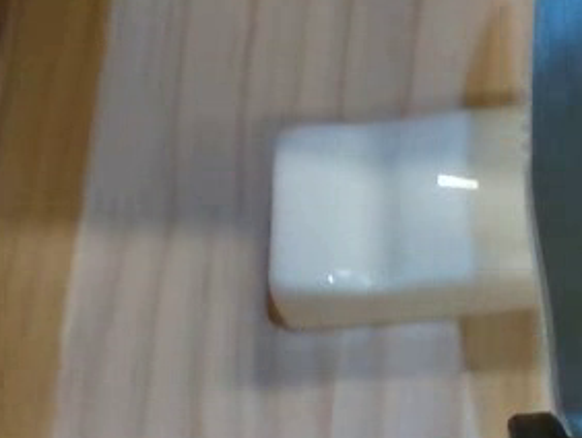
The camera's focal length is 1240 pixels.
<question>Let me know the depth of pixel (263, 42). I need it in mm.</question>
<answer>Approximately 308 mm.</answer>
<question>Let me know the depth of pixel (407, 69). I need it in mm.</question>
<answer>Approximately 297 mm.</answer>
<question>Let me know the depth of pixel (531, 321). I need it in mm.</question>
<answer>Approximately 267 mm.</answer>
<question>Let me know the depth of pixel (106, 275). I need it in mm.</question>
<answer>Approximately 293 mm.</answer>
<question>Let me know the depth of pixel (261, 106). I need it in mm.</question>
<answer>Approximately 301 mm.</answer>
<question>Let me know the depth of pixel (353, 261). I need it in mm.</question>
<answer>Approximately 261 mm.</answer>
